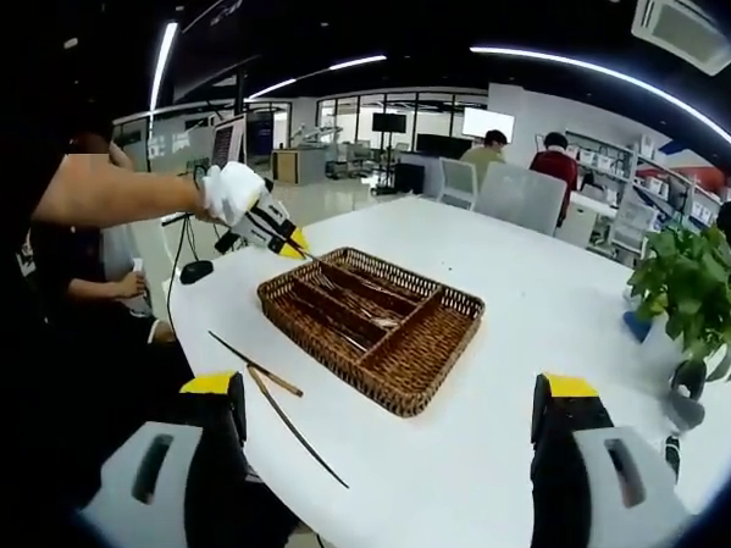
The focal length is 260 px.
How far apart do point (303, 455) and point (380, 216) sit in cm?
87.0

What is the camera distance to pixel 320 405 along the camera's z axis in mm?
308

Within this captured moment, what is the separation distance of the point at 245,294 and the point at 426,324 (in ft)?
1.25

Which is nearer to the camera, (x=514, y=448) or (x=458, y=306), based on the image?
(x=514, y=448)

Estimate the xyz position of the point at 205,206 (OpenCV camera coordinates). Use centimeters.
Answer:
(-21.0, -8.4, 28.1)

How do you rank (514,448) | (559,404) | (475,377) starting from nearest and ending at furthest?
1. (559,404)
2. (514,448)
3. (475,377)

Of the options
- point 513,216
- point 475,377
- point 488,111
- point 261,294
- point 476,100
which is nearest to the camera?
point 475,377

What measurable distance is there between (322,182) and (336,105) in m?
2.16

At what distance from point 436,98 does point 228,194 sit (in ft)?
18.88

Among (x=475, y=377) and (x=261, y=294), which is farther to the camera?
(x=261, y=294)

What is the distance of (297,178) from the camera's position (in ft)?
15.39

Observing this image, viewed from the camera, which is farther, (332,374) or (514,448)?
(332,374)

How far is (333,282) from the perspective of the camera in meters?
0.55

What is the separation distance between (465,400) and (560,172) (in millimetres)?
1983

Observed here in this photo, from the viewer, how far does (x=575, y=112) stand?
2801 mm

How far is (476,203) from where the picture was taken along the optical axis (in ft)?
3.99

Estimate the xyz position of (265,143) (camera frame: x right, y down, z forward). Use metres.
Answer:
(-2.403, -3.015, 5.166)

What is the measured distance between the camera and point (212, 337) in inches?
15.57

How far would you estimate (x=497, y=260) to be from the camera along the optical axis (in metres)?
0.69

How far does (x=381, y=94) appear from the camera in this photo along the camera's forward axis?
4.77 m

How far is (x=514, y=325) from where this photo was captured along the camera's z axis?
45.2 centimetres

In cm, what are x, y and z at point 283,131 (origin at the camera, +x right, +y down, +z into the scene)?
(-203.4, -340.1, 531.2)

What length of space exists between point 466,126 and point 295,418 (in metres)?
3.07
